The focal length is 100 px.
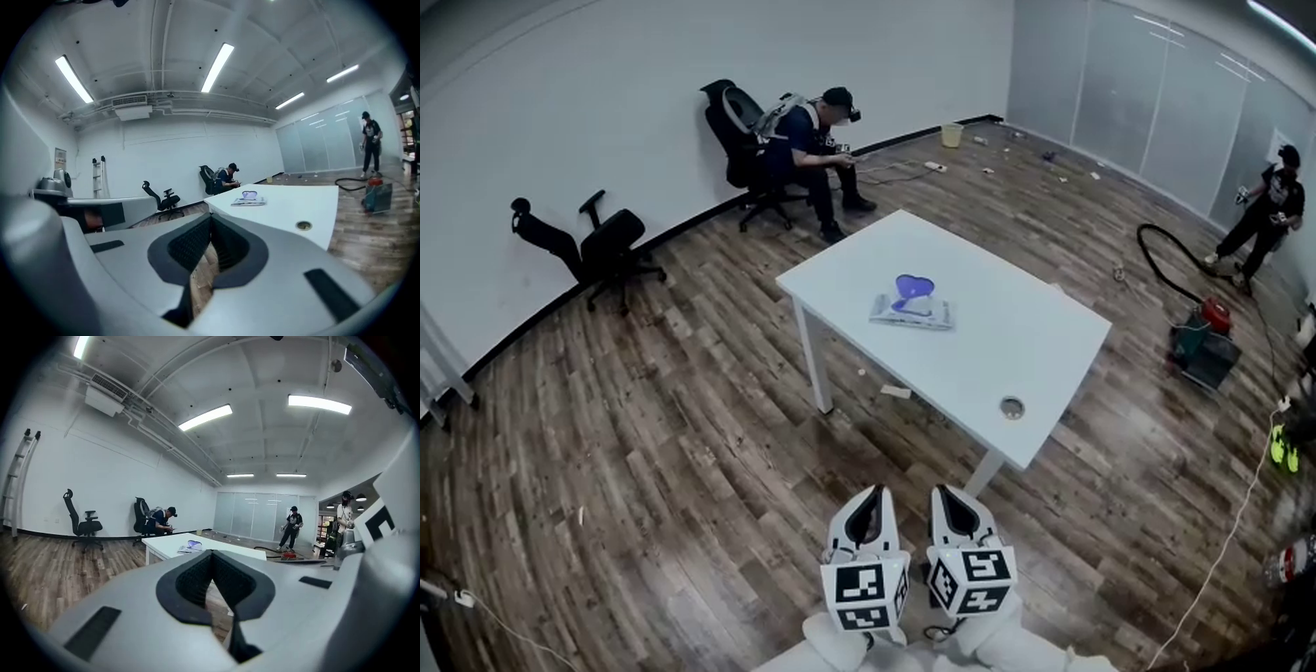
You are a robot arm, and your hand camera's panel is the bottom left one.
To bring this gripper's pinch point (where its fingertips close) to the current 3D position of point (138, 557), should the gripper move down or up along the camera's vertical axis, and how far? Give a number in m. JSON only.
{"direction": "down", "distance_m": 0.916}

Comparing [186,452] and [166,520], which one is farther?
[186,452]

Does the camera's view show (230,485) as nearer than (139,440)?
No

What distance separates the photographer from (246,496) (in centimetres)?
472.0

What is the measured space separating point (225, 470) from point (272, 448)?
254.9 centimetres

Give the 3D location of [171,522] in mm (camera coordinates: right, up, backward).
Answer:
(-1269, -641, -3137)

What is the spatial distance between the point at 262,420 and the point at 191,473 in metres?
3.043

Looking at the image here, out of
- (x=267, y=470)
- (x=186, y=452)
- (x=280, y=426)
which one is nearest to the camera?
(x=280, y=426)

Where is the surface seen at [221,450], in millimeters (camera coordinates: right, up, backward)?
(473, 2132, -3740)

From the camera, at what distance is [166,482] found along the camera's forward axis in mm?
2934

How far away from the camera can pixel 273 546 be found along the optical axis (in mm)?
3176

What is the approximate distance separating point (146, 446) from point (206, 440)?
80.99 inches

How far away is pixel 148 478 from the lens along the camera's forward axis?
2.429 metres

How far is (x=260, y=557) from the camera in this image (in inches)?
25.00

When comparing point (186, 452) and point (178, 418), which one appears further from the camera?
point (186, 452)

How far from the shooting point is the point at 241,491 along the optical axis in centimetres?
487.2

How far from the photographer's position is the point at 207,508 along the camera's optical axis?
4.919m

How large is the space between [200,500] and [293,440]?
4222 mm

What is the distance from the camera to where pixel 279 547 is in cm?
282.3

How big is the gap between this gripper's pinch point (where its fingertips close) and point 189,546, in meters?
0.687

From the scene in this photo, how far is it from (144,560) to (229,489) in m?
4.730

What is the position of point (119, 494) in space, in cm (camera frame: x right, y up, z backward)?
(-206.7, 19.2, -181.0)

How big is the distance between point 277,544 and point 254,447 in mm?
3943

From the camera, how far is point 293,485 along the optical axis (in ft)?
12.248

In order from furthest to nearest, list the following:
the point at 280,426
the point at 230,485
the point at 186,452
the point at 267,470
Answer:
the point at 230,485, the point at 267,470, the point at 186,452, the point at 280,426

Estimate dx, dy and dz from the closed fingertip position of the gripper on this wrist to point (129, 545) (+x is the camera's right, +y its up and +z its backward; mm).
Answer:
(-1796, -883, -1624)

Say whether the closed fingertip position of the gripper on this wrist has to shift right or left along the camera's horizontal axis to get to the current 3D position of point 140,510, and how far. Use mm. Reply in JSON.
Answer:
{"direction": "left", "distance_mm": 1600}
